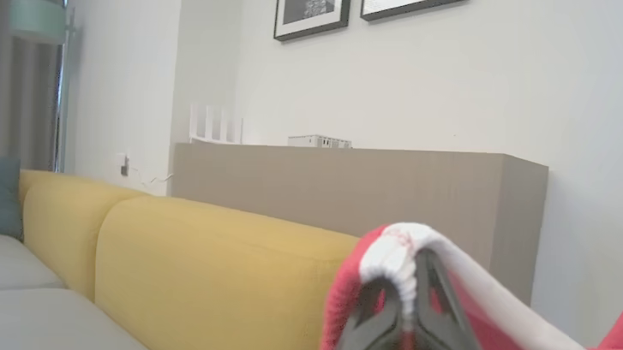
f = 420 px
does point <43, 84> sit closer to the lens than point <279, 163> does
Answer: no
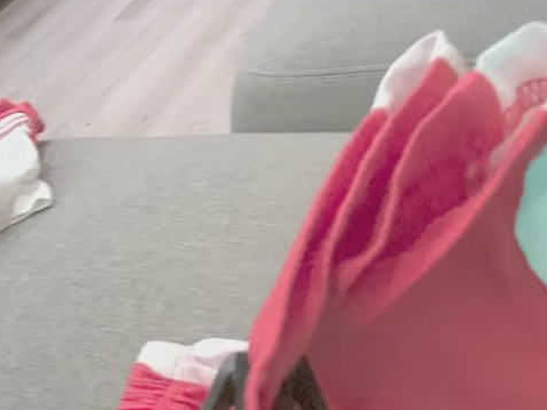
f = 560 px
does point <81, 392> sit closer to the lens than point <81, 291> does
Answer: yes
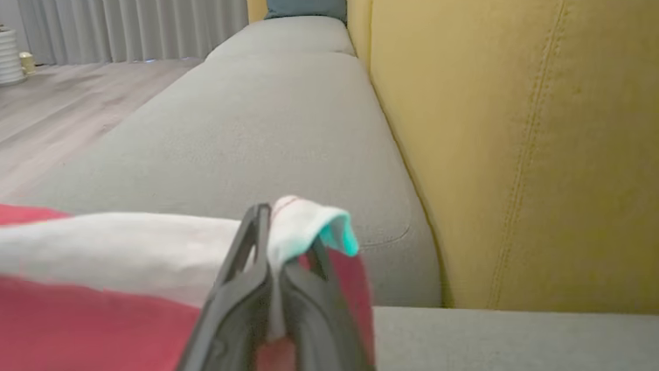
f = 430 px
does the grey sofa seat near <271, 122> sit closer to the lens than point <431, 17> does
Answer: no
